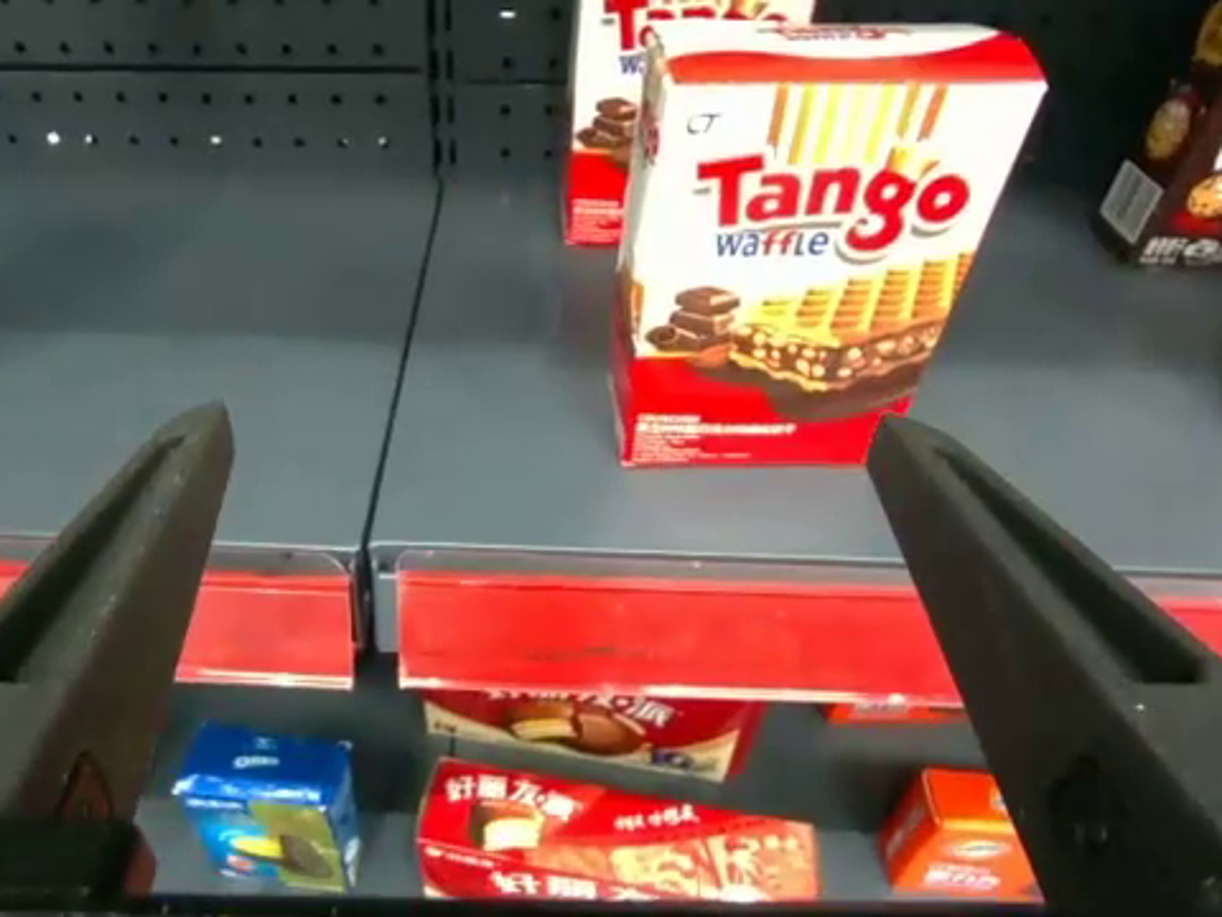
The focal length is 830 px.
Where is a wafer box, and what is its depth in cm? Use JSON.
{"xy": [823, 243], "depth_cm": 23.9}
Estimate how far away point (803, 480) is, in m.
0.291
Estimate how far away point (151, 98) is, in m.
0.445
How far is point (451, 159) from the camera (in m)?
0.461
